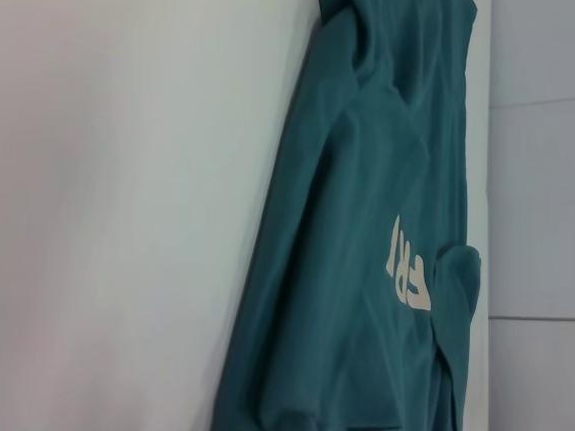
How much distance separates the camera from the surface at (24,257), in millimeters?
I'd say 138 millimeters.

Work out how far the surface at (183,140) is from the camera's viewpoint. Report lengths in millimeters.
About 195 millimeters.

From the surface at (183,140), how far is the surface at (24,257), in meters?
Roughly 0.070 meters.

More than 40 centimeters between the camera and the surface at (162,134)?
no

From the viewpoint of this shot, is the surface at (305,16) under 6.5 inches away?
no

